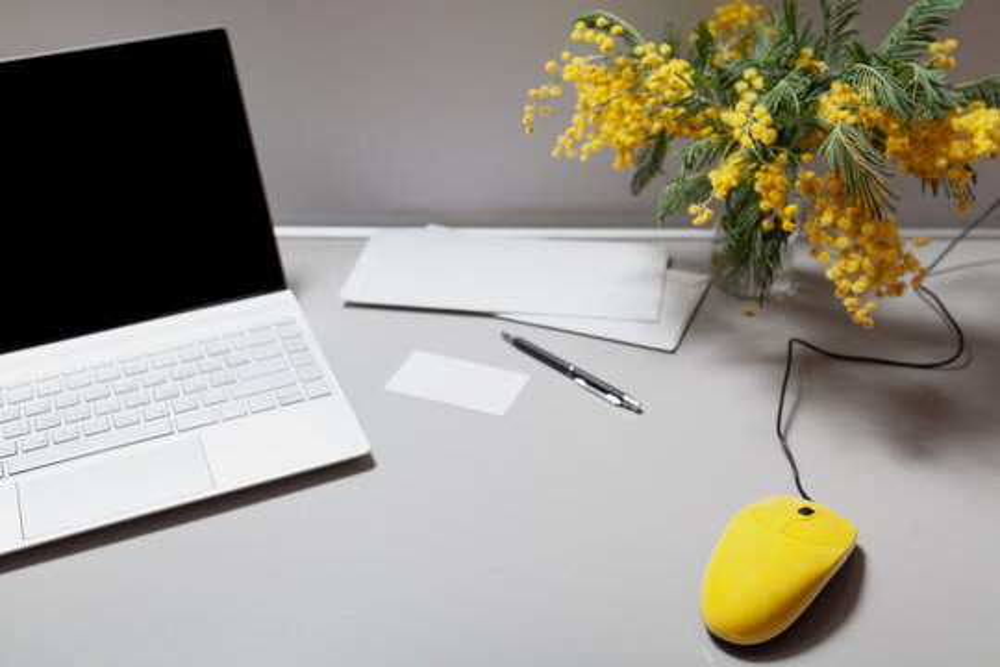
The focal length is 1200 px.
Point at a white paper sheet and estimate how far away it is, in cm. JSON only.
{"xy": [508, 273], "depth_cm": 90.8}
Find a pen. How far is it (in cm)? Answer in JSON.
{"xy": [575, 373], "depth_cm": 80.8}
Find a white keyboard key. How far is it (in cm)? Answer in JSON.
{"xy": [89, 445], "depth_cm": 74.5}
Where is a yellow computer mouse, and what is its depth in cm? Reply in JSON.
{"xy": [771, 567], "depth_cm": 64.4}
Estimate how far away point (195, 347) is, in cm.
81.5
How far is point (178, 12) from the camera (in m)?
0.917
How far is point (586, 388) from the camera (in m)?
0.801
